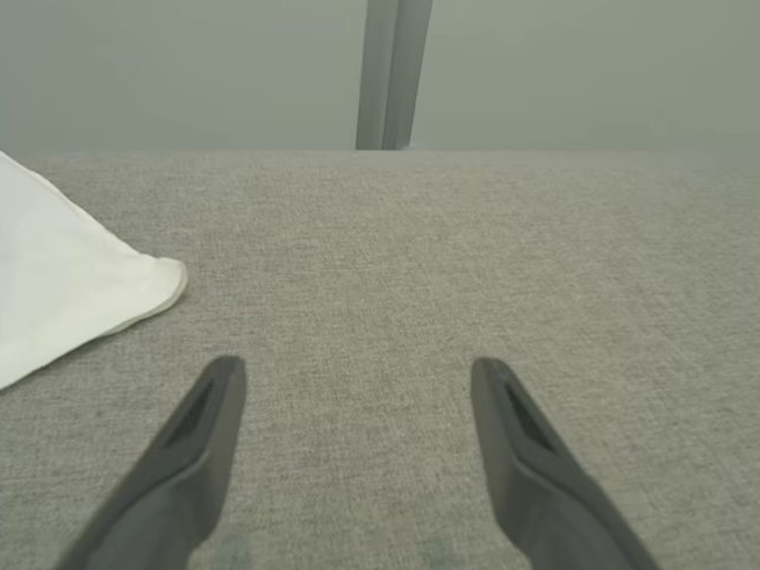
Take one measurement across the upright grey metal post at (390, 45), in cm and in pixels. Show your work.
Physical span ≈ 6.2 cm
Edge pixels: (363, 43), (424, 49)
Span in pixels = sqrt((424 - 363)^2 + (49 - 43)^2) = 61 px
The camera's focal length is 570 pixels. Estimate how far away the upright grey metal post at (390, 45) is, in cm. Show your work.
Depth = focal length * physical span / span in pixels = 570 * 6.2 / 61 = 57.9 cm
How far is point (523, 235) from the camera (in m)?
0.233
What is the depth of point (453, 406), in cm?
16.0
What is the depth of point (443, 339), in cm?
18.0
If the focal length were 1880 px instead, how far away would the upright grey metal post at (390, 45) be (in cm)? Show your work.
Depth = focal length * physical span / span in pixels = 1880 * 6.2 / 61 = 191.1 cm
